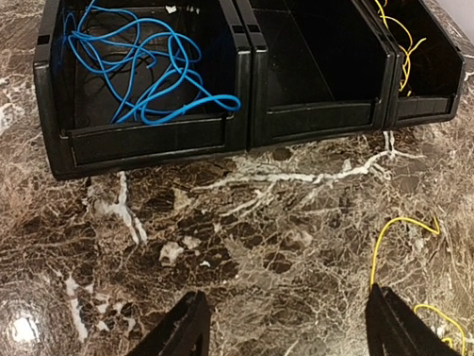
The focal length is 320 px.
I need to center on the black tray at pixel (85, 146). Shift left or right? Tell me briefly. To center on the black tray at pixel (85, 146), the arm must translate left.
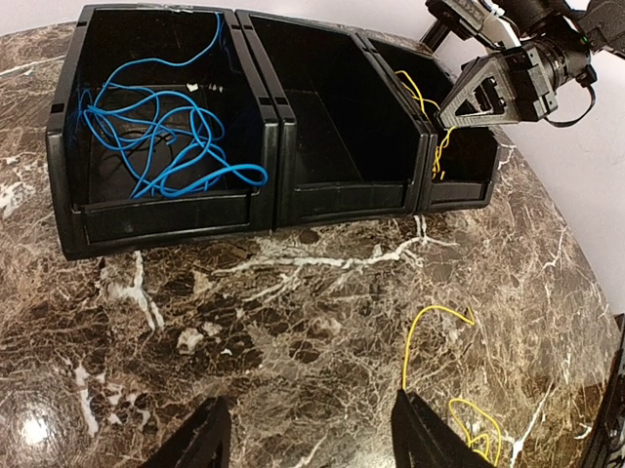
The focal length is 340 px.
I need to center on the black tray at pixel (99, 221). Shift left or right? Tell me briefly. To center on the black tray at pixel (99, 221), the arm must translate left.
